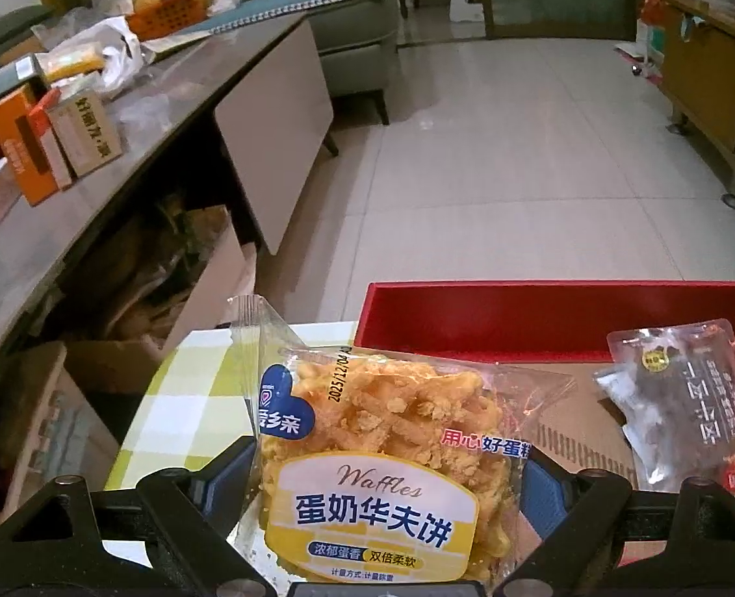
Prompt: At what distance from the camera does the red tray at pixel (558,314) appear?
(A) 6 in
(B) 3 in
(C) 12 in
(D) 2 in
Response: C

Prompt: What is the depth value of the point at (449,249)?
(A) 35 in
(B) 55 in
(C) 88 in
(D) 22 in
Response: A

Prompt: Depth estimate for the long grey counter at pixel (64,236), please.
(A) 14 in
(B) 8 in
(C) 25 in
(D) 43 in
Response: A

